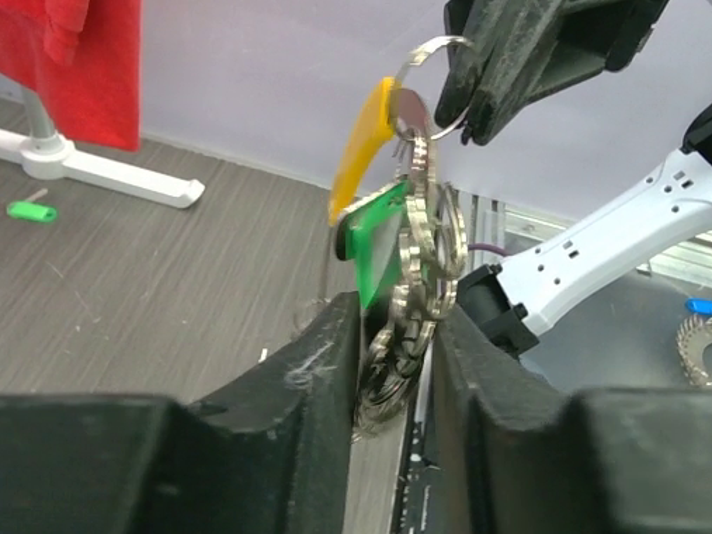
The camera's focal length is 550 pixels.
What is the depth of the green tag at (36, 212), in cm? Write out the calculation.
Physical size: about 5.3 cm
Endpoints: (7, 207), (57, 216)
Apparent size = sqrt((57 - 7)^2 + (216 - 207)^2) = 51 px
Depth = focal length * physical size / apparent size = 550 * 5.3 / 51 = 57.2 cm
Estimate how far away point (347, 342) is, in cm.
11.6
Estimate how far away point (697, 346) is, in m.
0.69
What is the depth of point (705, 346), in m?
0.70
